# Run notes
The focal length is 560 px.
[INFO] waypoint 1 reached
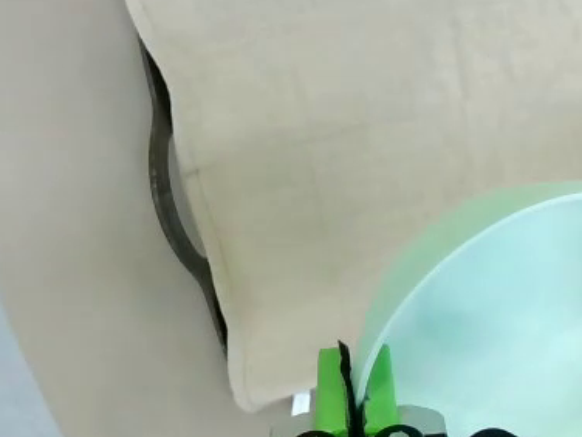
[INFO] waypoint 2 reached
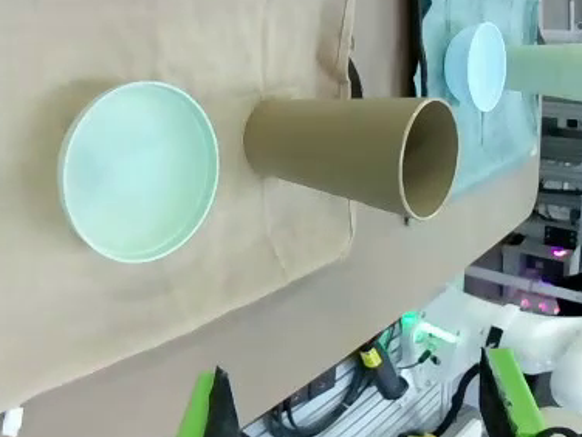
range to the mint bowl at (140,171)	37.4 cm
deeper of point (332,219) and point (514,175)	Point (514,175)
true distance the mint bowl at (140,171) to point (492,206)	68.8 cm
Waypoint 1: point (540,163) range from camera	36.8 cm
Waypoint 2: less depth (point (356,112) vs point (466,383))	Point (356,112)
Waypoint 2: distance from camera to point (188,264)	45.3 cm
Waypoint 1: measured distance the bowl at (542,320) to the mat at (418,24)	22.9 cm
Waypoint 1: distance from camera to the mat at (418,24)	34.1 cm
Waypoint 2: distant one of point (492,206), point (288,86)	Point (492,206)
